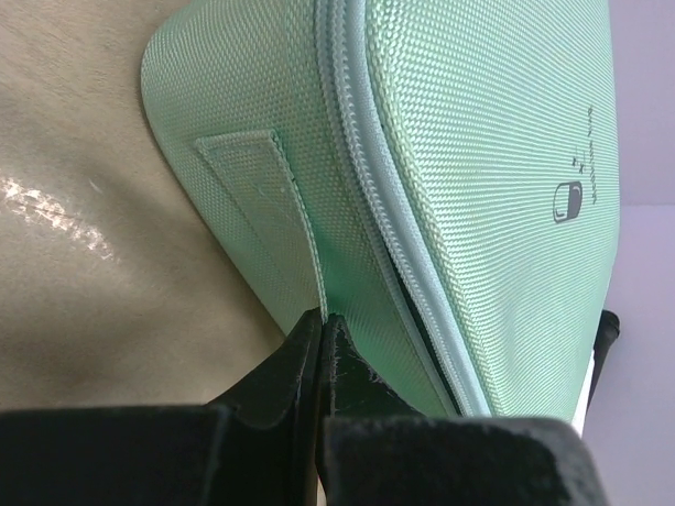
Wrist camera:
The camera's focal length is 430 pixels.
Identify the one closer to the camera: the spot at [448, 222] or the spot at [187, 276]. That's the spot at [448, 222].
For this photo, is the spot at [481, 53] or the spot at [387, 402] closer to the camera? Closer: the spot at [387, 402]
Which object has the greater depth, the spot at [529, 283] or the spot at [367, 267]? The spot at [529, 283] lies farther out.
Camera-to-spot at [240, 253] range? Looks like 15.4 cm.
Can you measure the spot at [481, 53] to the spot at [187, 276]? Roughly 11.9 cm.
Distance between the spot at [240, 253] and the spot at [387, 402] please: About 9.3 cm apart.
